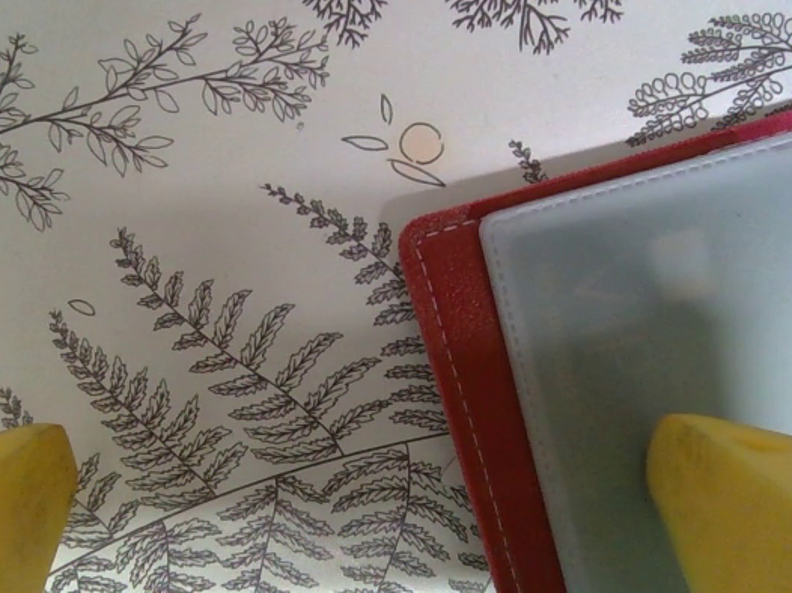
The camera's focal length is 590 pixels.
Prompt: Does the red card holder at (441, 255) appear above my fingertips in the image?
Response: Yes

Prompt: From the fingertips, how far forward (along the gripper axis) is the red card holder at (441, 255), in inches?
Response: 0.6 inches

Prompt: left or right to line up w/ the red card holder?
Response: Right

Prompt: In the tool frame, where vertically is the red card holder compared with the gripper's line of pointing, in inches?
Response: Up by 1.0 inches

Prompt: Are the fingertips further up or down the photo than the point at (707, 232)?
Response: Down

